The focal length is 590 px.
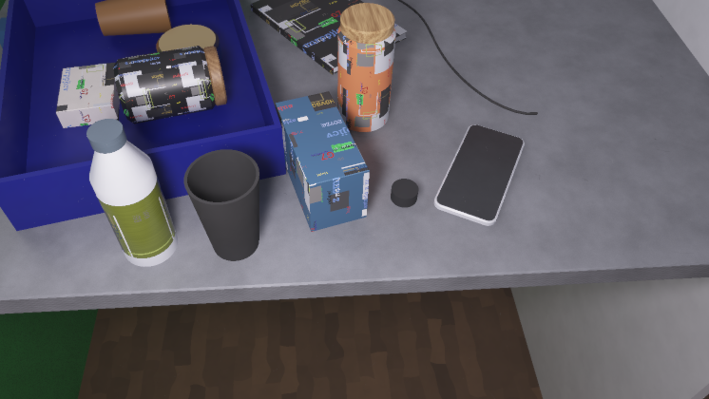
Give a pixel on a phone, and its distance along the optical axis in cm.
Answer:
(480, 175), 69.0 cm

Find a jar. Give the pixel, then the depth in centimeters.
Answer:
[169, 84], 69.2 centimeters

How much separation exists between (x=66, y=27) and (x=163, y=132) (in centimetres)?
29.7

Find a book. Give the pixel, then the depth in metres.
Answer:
[312,17], 0.885 metres

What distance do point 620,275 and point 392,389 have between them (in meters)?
0.983

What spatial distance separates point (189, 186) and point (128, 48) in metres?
0.394

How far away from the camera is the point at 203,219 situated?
0.559 meters

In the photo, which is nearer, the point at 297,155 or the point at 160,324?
the point at 297,155

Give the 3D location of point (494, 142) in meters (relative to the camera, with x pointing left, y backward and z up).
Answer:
(-0.170, -0.726, 0.070)

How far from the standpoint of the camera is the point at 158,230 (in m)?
0.578

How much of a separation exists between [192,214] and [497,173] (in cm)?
35.1

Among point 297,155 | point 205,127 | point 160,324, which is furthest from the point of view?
point 160,324

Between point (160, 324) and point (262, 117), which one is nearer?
point (262, 117)

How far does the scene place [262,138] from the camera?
0.641 m

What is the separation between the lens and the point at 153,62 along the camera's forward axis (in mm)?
694

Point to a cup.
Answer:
(231, 217)

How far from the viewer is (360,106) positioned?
0.704 metres

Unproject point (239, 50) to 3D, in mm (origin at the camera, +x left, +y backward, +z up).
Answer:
(166, -842, 213)

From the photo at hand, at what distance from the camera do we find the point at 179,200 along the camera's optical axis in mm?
665

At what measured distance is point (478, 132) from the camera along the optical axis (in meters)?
0.736

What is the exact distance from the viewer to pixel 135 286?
1.943 feet
